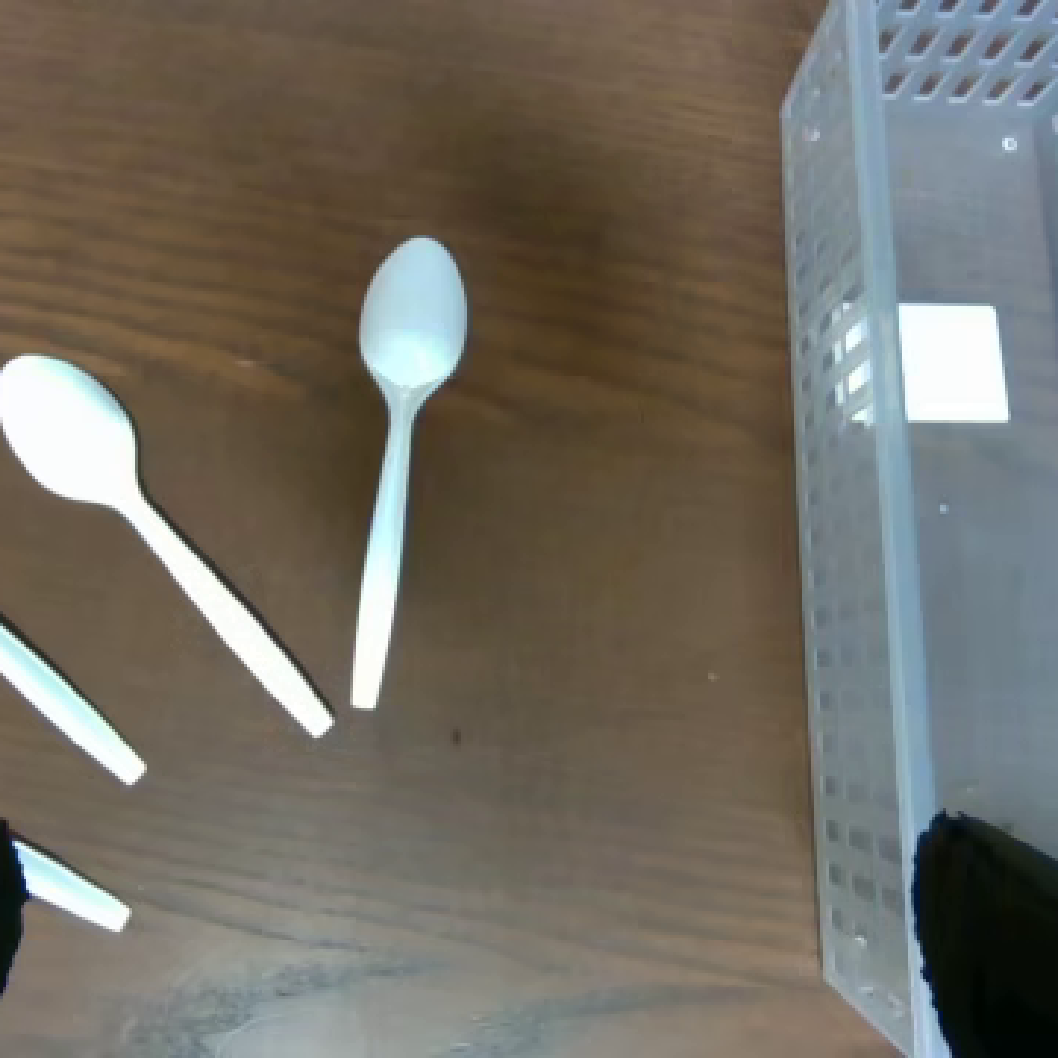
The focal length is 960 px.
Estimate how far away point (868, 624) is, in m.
0.268
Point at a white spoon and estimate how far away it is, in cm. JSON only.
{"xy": [69, 424], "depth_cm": 32.5}
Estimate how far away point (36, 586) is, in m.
0.317
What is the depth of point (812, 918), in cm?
31.0
